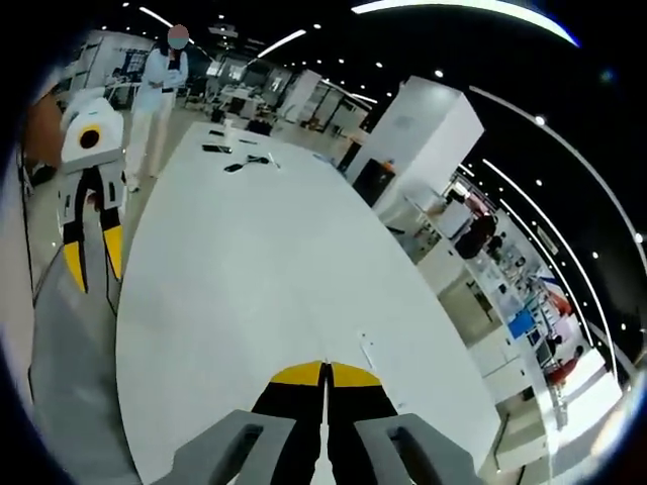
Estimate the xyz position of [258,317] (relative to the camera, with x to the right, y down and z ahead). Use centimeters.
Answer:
(-14.7, 13.0, 44.8)

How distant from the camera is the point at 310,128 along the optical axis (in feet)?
19.300

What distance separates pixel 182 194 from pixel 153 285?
37.4cm

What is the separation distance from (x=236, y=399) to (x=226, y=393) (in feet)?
0.064

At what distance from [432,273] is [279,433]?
9.655 feet

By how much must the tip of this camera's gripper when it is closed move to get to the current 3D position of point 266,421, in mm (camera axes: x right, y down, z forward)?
(-30, -2, -75)

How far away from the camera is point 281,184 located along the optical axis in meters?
0.971

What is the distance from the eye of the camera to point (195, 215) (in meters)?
0.550

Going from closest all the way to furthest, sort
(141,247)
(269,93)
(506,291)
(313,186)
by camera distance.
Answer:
1. (141,247)
2. (313,186)
3. (506,291)
4. (269,93)

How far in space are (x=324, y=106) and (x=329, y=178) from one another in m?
5.887

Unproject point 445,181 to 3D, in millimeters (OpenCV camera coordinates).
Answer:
(1949, -1265, 2872)

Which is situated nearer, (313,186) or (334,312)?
(334,312)

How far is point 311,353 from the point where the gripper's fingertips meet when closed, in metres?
0.362

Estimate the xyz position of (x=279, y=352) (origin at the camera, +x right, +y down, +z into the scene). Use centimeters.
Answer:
(-9.5, 19.6, 41.5)

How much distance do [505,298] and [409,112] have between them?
2.935m

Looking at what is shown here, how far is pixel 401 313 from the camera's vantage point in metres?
0.726

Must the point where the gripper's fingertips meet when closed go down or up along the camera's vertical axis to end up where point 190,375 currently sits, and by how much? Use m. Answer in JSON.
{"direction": "down", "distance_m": 0.151}

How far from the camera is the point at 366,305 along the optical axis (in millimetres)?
659

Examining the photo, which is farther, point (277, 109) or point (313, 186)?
point (277, 109)

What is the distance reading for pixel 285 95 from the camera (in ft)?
16.397

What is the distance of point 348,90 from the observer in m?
5.479

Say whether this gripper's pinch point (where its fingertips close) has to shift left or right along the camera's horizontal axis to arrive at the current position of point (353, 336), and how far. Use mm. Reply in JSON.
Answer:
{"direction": "right", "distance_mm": 67}

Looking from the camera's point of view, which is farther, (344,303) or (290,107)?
(290,107)

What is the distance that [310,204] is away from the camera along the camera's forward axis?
0.960 m

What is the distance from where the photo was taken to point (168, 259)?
41.1 centimetres

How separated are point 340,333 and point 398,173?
266.5 centimetres

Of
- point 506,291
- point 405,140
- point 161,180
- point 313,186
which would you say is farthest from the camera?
point 405,140
